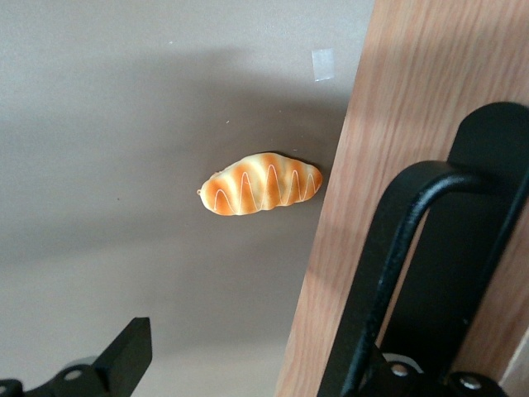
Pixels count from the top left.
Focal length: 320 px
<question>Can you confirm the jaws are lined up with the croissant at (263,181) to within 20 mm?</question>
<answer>No</answer>
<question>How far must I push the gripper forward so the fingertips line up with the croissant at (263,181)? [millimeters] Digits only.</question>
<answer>172</answer>
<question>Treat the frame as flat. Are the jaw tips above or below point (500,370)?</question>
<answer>Above</answer>
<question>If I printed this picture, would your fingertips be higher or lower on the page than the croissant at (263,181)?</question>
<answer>Lower</answer>
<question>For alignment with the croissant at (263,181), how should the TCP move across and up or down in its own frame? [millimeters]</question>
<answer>right 9, up 47</answer>
